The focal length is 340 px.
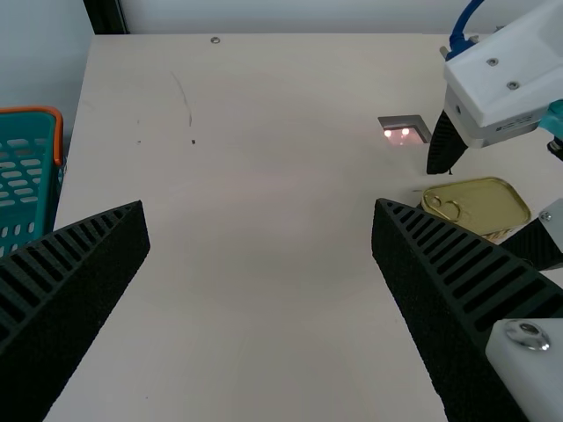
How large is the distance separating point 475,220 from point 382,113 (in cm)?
20.1

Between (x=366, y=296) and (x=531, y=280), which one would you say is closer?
(x=531, y=280)

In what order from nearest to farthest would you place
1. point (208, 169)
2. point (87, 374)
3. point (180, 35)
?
1. point (87, 374)
2. point (208, 169)
3. point (180, 35)

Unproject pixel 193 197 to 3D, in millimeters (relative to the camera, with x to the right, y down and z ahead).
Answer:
(-88, -8, 343)

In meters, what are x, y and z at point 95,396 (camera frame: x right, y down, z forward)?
(-0.132, 0.136, 0.241)

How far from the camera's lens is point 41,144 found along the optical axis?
0.473 meters

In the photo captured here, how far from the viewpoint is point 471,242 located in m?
0.091

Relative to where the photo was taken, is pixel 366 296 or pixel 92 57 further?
pixel 92 57

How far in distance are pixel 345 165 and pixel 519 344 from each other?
0.336 meters

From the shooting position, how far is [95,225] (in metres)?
0.104

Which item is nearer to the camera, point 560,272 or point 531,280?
point 531,280

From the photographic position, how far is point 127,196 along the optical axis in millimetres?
335

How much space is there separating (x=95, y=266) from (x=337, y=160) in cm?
32.7

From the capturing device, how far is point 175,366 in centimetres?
25.7

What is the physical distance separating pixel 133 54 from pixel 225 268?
1.110 ft

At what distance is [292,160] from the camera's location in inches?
15.12

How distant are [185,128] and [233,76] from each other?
0.376ft

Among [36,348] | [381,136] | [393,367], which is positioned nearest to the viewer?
[36,348]

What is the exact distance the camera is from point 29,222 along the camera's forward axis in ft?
1.823

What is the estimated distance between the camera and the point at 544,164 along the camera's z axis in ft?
1.386

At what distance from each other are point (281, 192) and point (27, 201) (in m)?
0.448

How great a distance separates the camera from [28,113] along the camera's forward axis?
0.437 metres

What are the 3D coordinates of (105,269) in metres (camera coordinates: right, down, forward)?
(-0.050, 0.018, 0.097)
